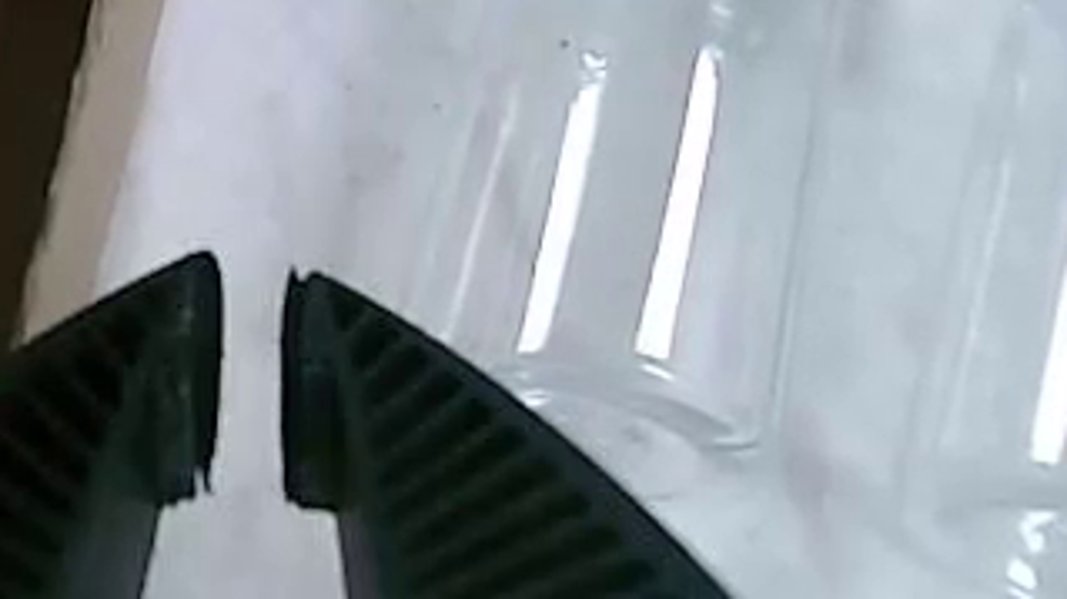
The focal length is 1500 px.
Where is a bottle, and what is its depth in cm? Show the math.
Pixel: (607, 259)
Endpoints: (487, 41), (821, 90)
Span in pixels = sqrt((821 - 487)^2 + (90 - 41)^2) = 338 px
Physical span ≈ 4.7 cm
Depth = focal length * physical span / span in pixels = 1500 * 4.7 / 338 = 20.9 cm
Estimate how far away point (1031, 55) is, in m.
0.214
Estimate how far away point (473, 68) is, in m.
0.208
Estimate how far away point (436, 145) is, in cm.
20.2
